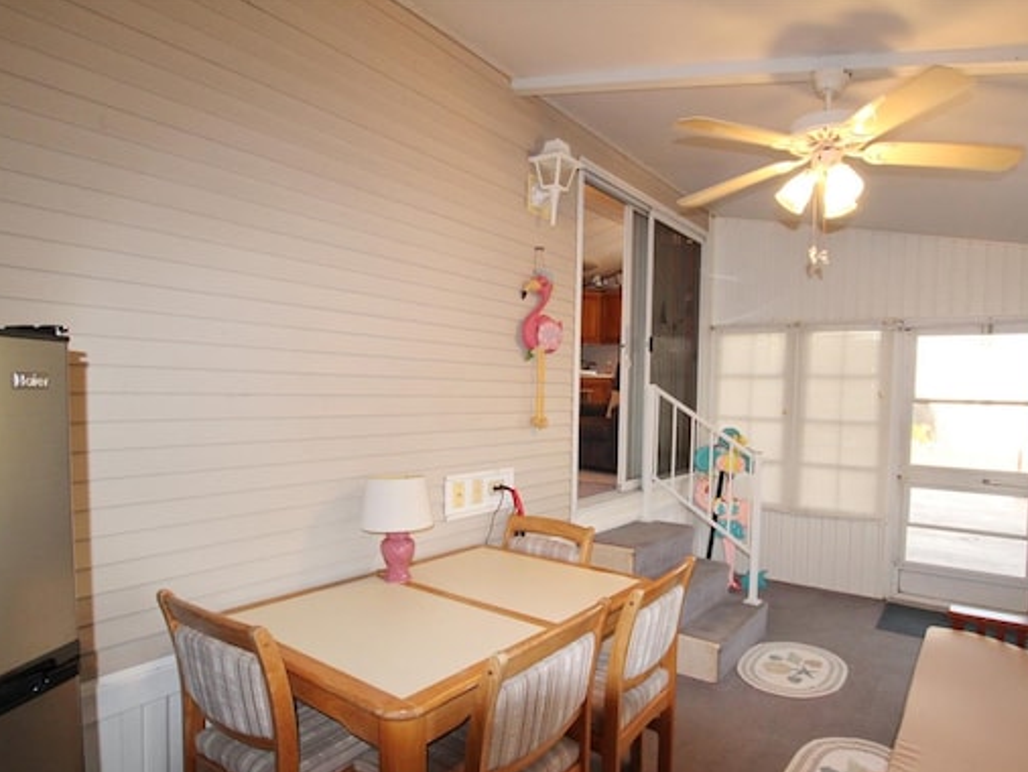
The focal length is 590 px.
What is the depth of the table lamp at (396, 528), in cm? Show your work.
Opposite edges: (396, 475), (396, 582)
Real size ≈ 36.1 cm
Apparent size = 582 - 475 = 107 px
Depth = focal length · real size / apparent size = 590 · 36.1 / 107 = 199.1 cm
